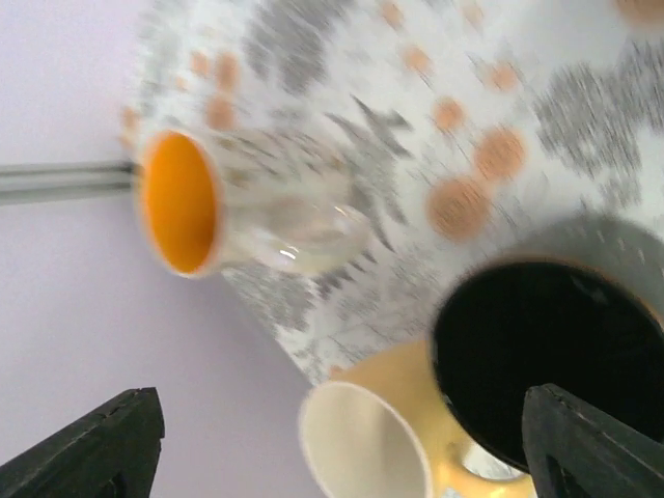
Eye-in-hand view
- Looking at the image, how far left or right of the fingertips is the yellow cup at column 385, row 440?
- 2.9 centimetres right
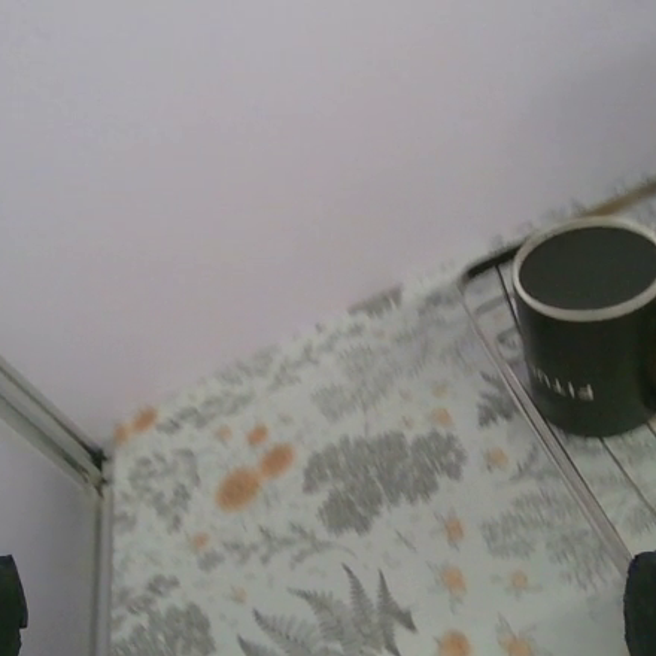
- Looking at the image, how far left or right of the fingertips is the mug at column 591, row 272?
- 15.2 centimetres right
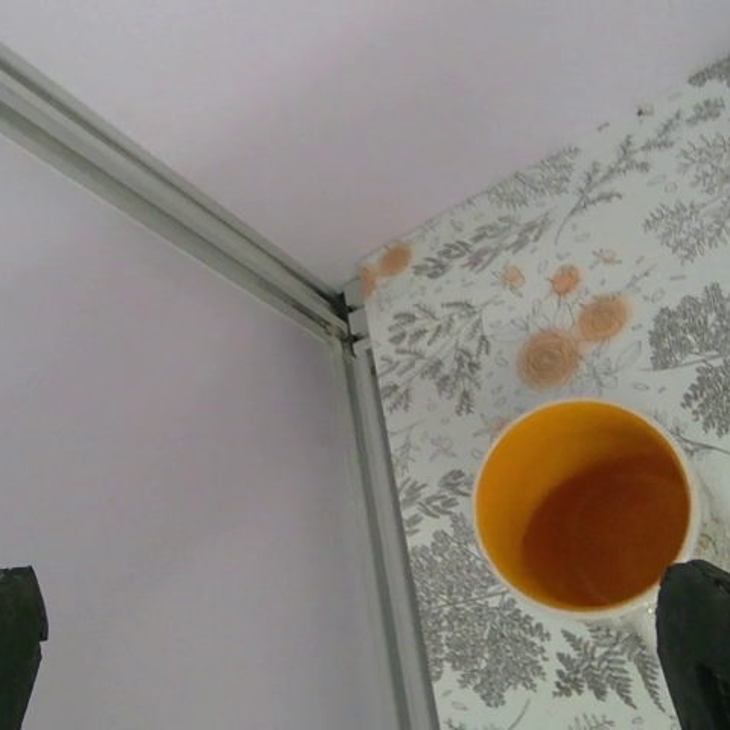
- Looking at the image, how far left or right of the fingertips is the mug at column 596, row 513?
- 13.4 centimetres right
